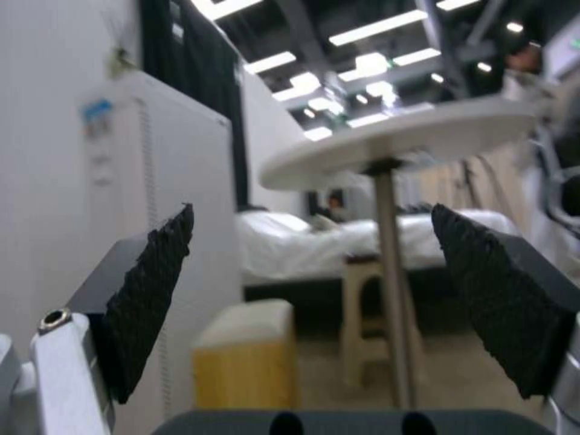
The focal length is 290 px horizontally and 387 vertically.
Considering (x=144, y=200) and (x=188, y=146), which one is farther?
(x=188, y=146)

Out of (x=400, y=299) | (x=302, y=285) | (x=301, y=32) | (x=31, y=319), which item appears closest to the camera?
(x=400, y=299)

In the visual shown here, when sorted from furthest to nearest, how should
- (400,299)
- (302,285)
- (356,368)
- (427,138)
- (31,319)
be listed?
1. (302,285)
2. (356,368)
3. (31,319)
4. (400,299)
5. (427,138)

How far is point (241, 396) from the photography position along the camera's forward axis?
2.348 ft

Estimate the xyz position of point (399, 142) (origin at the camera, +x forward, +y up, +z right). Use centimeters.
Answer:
(61.9, 11.9, 23.0)

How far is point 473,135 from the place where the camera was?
2.091ft

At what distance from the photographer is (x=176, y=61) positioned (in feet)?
6.615

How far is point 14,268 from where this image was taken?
1.068 meters

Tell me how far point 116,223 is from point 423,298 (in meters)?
1.706

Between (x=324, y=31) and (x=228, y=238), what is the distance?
4.818 meters

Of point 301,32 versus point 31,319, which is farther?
point 301,32

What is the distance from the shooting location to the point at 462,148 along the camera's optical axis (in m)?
0.709

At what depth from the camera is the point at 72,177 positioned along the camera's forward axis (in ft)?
4.276

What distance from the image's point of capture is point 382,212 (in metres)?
0.825

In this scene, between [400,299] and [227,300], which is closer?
[400,299]

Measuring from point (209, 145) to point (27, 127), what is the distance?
27.66 inches

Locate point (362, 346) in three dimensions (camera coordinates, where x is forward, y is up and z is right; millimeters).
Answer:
(1390, -461, 341)

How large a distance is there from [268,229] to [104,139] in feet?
4.324

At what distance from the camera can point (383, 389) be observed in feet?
4.347

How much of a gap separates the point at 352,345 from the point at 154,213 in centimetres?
98.2

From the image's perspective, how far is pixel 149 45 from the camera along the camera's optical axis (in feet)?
6.023

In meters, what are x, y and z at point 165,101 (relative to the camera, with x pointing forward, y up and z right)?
(1.021, 0.304, -0.436)

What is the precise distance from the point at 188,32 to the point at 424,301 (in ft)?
7.164
